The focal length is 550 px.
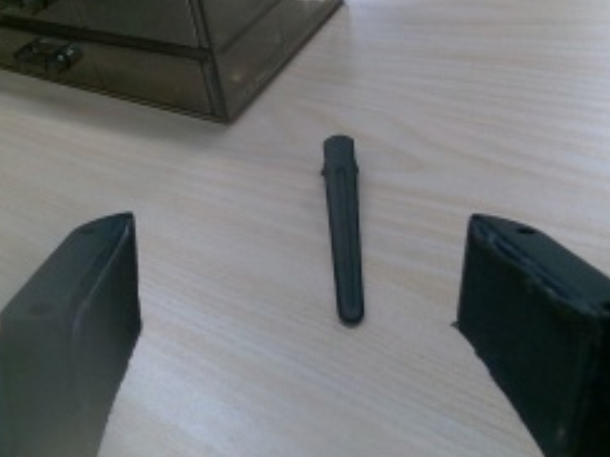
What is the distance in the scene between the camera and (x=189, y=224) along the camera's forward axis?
0.212 m

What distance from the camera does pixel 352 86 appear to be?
0.263 metres

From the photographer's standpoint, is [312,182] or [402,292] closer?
[402,292]

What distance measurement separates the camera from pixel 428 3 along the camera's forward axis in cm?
30.8

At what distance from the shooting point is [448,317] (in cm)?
17.5

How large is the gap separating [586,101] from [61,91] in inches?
10.13

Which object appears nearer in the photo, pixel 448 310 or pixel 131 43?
pixel 448 310

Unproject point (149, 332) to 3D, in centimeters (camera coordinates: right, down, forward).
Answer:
(-5.3, 3.5, 18.0)

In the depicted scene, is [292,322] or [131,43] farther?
[131,43]

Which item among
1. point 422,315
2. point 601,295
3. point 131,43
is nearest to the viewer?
point 601,295

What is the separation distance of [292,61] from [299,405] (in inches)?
7.29

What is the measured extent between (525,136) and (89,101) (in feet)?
0.693

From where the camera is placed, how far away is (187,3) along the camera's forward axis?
21.1 cm

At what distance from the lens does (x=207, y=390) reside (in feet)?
0.541

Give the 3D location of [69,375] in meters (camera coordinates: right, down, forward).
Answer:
(-0.030, 0.018, 0.066)

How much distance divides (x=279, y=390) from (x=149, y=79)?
0.164 m

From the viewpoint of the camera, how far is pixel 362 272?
0.190m

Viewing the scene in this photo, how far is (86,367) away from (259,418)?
0.096 m

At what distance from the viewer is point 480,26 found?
11.26 inches

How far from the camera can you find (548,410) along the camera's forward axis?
0.079 meters

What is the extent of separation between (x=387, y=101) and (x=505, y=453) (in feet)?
0.515

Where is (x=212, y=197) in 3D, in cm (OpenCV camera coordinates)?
(-3.8, -1.3, 22.1)

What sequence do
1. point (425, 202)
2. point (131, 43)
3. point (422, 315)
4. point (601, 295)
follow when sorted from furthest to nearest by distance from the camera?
point (131, 43) > point (425, 202) > point (422, 315) > point (601, 295)
